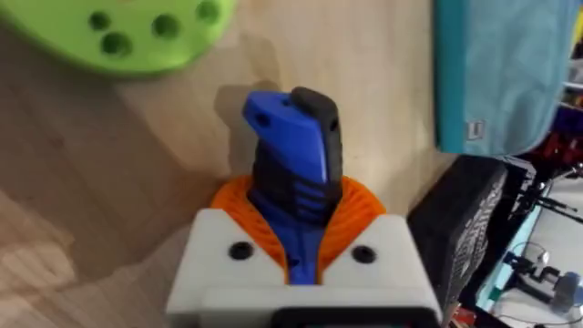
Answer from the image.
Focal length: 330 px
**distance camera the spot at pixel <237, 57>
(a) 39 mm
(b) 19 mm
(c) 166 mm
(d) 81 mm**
c

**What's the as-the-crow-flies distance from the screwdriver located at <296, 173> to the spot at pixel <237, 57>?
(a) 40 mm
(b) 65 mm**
b

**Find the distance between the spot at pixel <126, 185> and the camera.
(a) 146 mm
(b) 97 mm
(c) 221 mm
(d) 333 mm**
a

